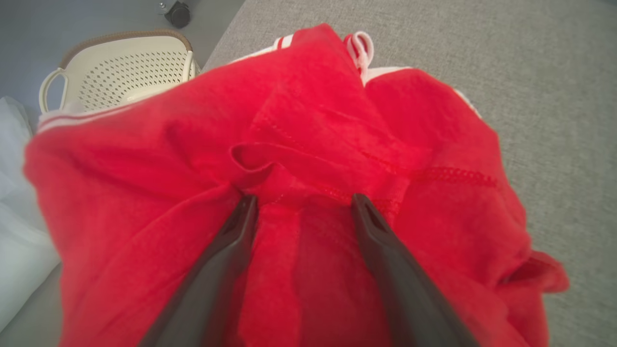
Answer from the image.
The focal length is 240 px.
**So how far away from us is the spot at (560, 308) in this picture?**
112 mm

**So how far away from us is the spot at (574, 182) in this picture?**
125 mm

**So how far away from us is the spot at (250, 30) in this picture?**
173 mm

